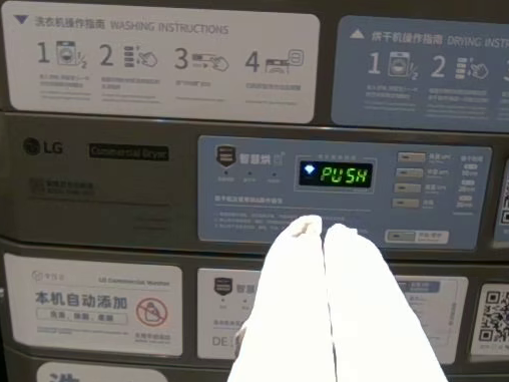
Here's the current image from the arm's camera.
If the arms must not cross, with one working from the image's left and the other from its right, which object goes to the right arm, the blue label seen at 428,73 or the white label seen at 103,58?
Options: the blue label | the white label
the blue label
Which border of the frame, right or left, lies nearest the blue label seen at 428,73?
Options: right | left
right
